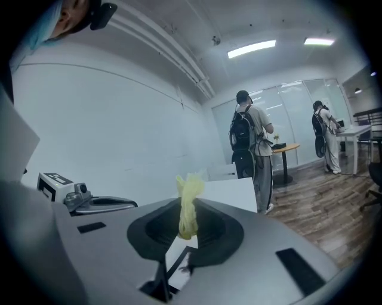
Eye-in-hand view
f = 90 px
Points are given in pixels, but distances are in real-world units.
How far is the point at (152, 83) away from the point at (129, 91)?
Straight line: 479 mm.
What's the depth of the point at (265, 90) in this frame?
Roughly 1727 mm.
What's the depth to the point at (256, 127)?
That's 805 mm.
which of the point at (165, 111) and the point at (148, 164) does the camera see from farther away
Looks like the point at (165, 111).
Tell me the distance from the camera to the point at (152, 83).
Maybe 1110 mm.
